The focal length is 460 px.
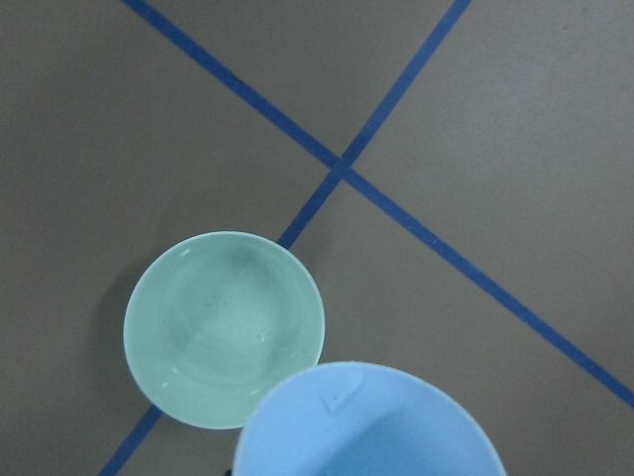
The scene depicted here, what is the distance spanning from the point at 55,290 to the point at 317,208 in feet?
0.614

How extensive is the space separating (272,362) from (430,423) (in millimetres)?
172

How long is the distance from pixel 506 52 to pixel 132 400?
36.8cm

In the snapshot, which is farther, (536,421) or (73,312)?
(536,421)

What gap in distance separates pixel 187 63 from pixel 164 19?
0.108 feet

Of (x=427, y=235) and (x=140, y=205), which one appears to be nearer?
(x=140, y=205)

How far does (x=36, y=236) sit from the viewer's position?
307 mm

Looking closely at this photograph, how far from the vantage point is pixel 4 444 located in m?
0.308

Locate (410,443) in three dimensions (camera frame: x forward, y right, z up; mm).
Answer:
(169, 35, -77)

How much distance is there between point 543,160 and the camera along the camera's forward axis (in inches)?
13.60

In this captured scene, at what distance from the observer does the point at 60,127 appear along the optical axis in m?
0.305

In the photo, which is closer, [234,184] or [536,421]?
[234,184]

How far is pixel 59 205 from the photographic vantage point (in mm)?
308

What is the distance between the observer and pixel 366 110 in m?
0.329

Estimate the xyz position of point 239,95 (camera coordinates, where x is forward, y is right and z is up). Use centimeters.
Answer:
(31.8, -5.4, 9.8)

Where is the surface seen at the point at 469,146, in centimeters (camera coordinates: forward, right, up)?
(33.9, 11.3, 6.7)

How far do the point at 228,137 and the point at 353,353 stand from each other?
179 millimetres

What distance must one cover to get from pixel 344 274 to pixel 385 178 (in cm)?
7.6

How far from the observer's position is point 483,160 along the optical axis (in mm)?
340

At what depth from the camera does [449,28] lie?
33.3 cm

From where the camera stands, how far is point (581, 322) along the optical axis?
35.4cm
